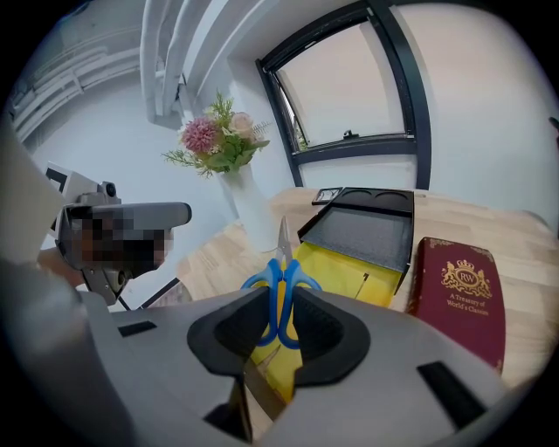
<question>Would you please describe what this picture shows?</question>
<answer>A gripper is in front of blue-handled scissors at an open black and yellow box on a wooden surface, with a dark red book, a white vase of flowers and a window nearby.</answer>
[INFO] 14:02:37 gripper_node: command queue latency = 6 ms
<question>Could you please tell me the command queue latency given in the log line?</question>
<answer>6 ms</answer>
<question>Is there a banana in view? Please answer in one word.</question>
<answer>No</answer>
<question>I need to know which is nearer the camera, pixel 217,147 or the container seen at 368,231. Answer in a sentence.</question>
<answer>When pixel 217,147 and the container seen at 368,231 are compared by distance to the camera, the closer is pixel 217,147.</answer>
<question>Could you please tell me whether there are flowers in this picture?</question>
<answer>Yes, there are.</answer>
